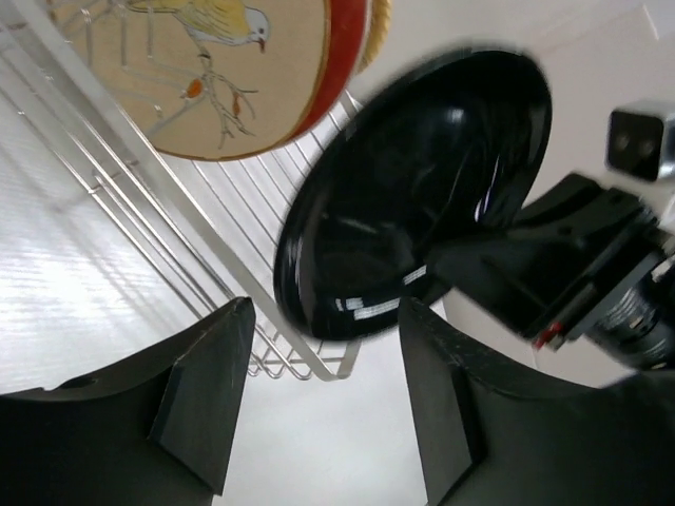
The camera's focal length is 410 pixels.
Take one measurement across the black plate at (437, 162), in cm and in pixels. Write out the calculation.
Physical size ≈ 15.4 cm
Edges: (289, 322), (533, 62)
Size in the image = √((533 − 289)² + (322 − 62)²) = 357 px
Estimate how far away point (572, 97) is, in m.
0.815
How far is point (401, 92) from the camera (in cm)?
15.9
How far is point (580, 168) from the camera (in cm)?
79.9
